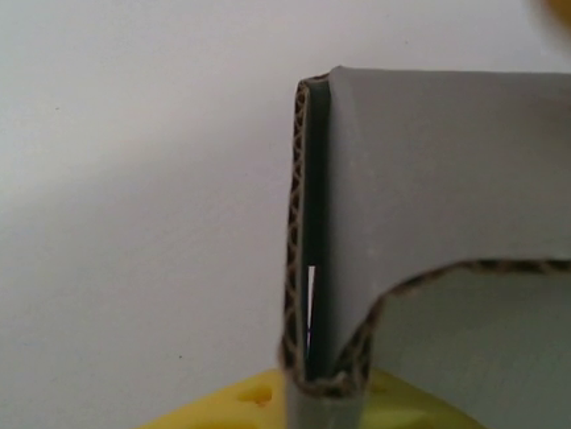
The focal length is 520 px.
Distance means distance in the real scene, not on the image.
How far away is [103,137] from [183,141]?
30mm

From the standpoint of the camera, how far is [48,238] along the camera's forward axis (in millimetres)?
165

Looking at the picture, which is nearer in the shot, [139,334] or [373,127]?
[373,127]

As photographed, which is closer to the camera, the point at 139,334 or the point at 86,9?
the point at 139,334

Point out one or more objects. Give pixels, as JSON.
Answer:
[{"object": "paper box", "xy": [520, 170]}]

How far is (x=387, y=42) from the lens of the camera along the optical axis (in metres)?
0.253

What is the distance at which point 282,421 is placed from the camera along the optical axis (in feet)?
0.236

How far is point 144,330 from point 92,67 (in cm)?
12.9

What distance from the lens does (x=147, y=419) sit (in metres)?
0.132

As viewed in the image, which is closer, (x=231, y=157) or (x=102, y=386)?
(x=102, y=386)

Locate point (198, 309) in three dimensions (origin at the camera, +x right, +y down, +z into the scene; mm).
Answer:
(-25, 28, 153)

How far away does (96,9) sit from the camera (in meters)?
0.253

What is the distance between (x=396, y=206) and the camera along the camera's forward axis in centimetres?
8.4

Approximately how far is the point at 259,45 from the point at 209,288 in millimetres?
133

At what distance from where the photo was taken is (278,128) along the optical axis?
0.675ft

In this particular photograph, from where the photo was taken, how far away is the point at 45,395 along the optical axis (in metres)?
0.134

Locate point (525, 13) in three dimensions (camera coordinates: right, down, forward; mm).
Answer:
(135, -113, 282)

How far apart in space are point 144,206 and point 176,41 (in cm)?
10.1
